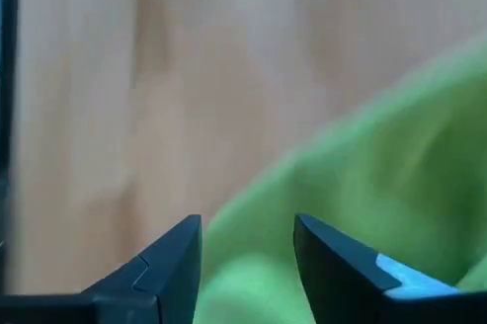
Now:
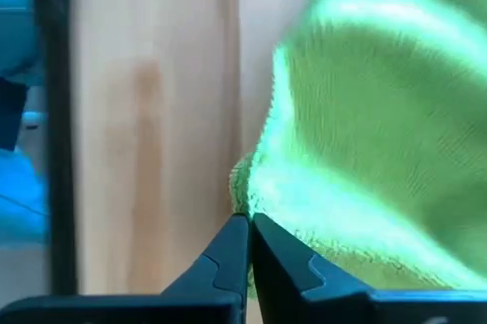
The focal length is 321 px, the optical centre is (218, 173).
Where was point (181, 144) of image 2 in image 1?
out of view
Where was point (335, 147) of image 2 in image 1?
out of view
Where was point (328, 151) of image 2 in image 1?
out of view
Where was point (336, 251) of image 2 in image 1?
out of view
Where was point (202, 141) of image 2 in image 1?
out of view
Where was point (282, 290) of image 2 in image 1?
on the gripper
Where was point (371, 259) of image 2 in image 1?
out of view
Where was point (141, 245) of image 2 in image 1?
out of view
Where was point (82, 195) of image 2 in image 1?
out of view
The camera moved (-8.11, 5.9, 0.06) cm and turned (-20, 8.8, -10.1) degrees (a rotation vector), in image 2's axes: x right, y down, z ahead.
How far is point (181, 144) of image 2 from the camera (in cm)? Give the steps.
In image 1: out of view, so can't triangulate
Depth by eye ≈ 17.9 cm
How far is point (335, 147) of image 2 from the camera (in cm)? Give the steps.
In image 1: out of view, so can't triangulate
Depth by eye ≈ 15.4 cm
